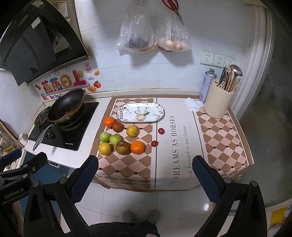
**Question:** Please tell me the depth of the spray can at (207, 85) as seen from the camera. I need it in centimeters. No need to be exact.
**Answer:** It's about 59 cm away.

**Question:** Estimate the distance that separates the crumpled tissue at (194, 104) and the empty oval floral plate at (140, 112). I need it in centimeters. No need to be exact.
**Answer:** Somewhere around 35 cm.

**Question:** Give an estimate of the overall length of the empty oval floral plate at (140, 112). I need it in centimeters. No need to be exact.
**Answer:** About 28 cm.

